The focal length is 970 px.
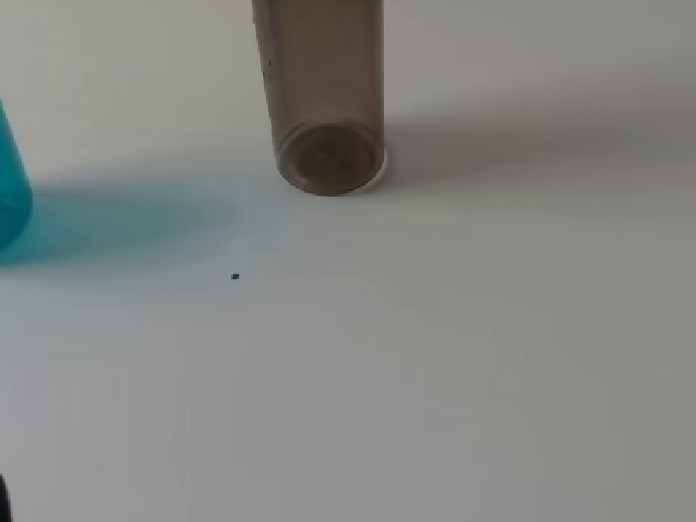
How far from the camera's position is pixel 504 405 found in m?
0.43

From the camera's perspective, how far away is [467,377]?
440mm

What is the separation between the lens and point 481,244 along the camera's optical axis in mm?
493

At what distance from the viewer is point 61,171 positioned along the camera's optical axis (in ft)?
1.74

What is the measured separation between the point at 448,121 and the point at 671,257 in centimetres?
14.6

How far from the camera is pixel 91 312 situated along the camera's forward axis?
467 mm

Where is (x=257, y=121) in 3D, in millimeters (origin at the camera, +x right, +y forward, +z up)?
(-52, 554, 80)

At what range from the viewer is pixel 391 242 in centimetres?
49.4

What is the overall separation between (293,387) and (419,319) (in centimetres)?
7.0

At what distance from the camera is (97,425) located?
1.401ft

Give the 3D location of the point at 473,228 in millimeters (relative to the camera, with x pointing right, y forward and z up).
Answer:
(65, 500, 17)

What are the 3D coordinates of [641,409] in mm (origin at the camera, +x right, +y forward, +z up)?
(129, 429, -66)

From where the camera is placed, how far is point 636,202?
1.674 ft

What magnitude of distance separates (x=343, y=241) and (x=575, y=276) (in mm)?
117

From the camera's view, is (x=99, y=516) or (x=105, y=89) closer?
(x=99, y=516)

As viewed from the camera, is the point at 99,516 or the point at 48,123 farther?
the point at 48,123

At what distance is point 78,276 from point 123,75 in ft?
0.51

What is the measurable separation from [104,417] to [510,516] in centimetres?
18.0

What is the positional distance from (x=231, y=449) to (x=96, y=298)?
0.361ft

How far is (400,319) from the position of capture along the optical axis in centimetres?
46.3
